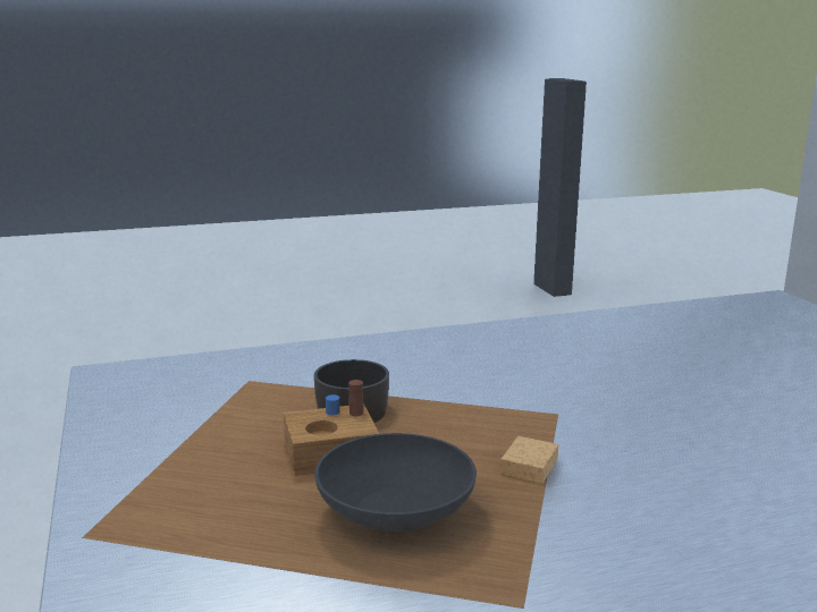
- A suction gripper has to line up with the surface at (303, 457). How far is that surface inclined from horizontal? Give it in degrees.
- 90°
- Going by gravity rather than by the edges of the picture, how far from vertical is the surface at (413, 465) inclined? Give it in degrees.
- 48°
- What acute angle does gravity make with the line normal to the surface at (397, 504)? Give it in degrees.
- 0°
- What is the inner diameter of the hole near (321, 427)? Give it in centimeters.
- 4 centimetres
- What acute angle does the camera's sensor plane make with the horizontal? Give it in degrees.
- 71°
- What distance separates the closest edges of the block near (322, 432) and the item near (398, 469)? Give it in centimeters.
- 2 centimetres
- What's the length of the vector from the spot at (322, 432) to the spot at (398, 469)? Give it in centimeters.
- 12 centimetres
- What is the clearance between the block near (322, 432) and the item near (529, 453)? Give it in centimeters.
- 15 centimetres
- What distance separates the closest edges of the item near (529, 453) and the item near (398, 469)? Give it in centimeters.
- 7 centimetres
